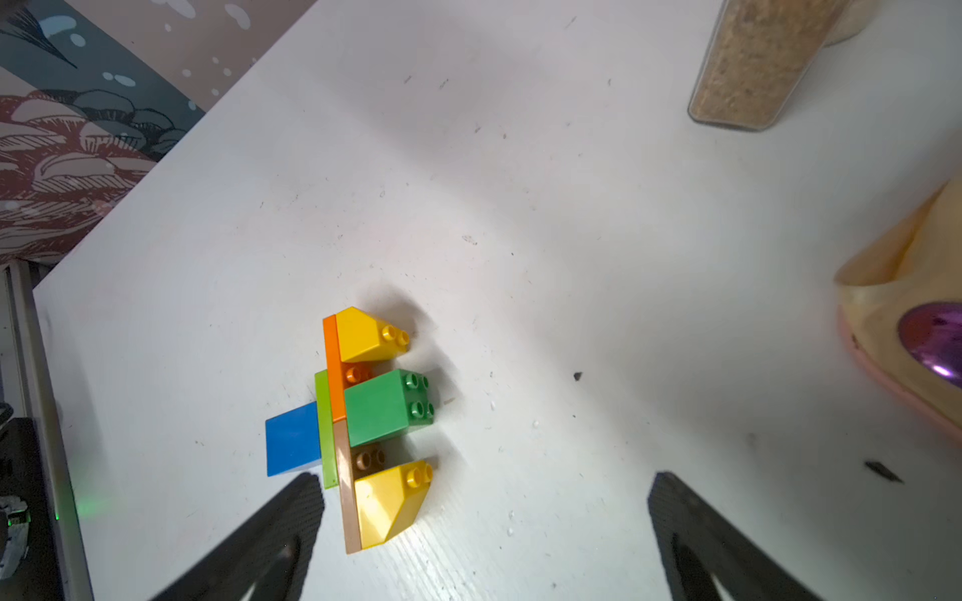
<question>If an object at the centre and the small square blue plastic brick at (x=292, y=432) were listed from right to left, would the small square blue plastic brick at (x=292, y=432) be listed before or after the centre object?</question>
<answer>after</answer>
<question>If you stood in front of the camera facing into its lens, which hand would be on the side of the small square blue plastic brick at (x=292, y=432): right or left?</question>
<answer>right</answer>
